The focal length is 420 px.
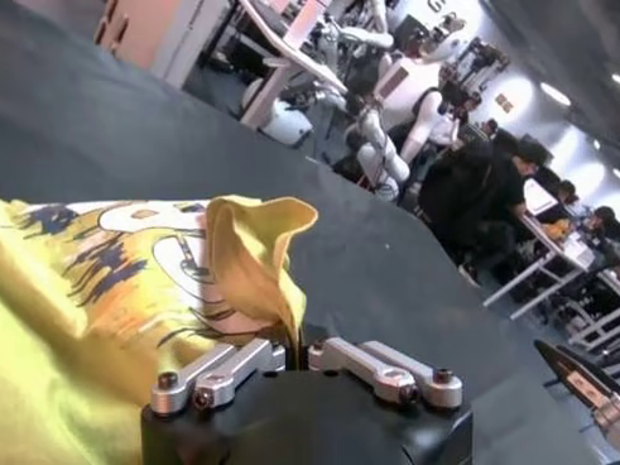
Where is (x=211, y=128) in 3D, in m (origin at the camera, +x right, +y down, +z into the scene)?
(-0.131, -0.137, 0.537)

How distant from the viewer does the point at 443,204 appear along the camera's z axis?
3.225 m

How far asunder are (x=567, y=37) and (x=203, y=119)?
670.0 centimetres

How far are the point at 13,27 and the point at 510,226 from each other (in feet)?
10.831

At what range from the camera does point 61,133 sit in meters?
0.334

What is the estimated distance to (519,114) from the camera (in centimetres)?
605.5

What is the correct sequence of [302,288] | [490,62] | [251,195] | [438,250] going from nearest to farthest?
[302,288] < [251,195] < [438,250] < [490,62]

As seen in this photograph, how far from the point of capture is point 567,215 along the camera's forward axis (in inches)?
131.22

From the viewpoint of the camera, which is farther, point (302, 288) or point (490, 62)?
point (490, 62)

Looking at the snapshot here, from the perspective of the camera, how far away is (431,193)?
3.322 meters

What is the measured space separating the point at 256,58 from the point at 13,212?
3.833m

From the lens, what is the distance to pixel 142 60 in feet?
3.851

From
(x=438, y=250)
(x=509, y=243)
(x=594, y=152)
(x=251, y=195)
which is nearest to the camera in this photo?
(x=251, y=195)

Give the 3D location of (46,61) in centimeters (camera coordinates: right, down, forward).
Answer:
(-26.3, -17.1, 38.9)

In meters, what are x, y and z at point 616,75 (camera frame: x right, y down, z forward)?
(3.878, -1.993, 5.569)

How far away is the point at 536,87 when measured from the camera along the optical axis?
5.948 m

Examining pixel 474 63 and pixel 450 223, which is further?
pixel 450 223

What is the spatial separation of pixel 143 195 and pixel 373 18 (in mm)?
2808

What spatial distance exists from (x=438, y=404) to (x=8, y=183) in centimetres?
29.0

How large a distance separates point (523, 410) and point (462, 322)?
5.38 inches

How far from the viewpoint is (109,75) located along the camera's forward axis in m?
0.453

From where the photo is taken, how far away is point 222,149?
0.513 meters

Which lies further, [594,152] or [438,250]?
[594,152]
